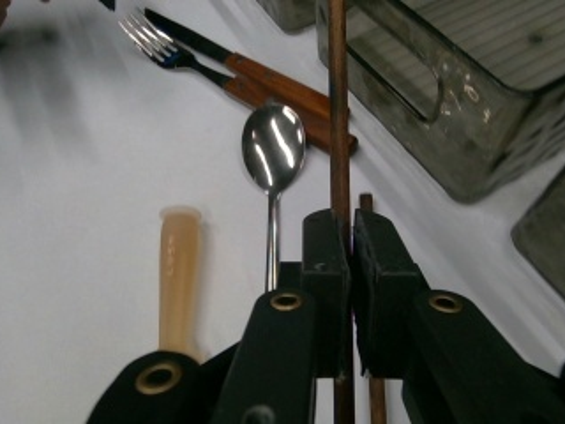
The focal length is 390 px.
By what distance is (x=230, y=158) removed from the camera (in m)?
0.230

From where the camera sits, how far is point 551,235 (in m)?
0.151

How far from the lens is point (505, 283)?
0.170 meters

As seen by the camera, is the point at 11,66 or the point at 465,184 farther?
the point at 11,66

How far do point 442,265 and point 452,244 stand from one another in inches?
0.51

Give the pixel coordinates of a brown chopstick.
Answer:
(338,106)

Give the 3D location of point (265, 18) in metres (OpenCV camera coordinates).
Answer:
(-0.013, -0.149, 0.296)

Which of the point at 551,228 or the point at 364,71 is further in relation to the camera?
the point at 364,71

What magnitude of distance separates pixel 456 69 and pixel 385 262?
0.108 meters

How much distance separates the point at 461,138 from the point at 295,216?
89 millimetres

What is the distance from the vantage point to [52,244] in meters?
0.217

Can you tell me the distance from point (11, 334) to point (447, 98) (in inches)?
9.11

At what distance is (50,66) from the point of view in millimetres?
302

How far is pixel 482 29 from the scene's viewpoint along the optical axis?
25.8 cm

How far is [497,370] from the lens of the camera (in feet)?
0.168

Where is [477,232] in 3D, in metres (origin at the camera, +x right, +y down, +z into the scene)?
(0.096, 0.010, 0.184)

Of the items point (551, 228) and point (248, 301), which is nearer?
point (551, 228)

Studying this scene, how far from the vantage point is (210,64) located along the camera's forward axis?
275 mm
